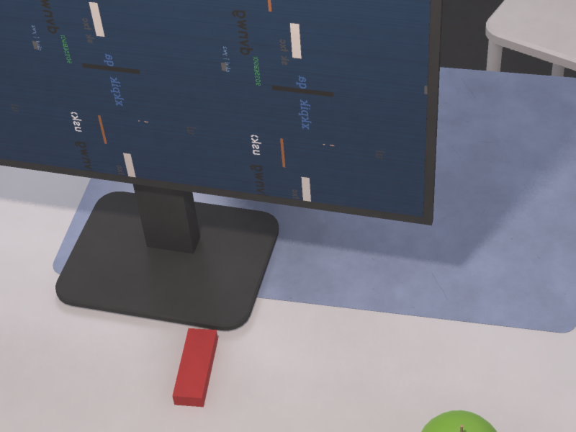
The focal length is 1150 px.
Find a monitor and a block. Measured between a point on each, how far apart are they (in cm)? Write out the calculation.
Monitor: pixel (217, 131), depth ≈ 111.0 cm
Block: pixel (195, 367), depth ≈ 116.0 cm
Difference across the image ≈ 23.6 cm
Depth difference = 116.0 - 111.0 = 5.0 cm
Distance = √(difference across the image² + depth difference²) = √(23.6² + 5.0²) = 24.1 cm
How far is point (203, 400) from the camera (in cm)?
114.2
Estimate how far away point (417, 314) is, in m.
1.208
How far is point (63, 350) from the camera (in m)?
1.205
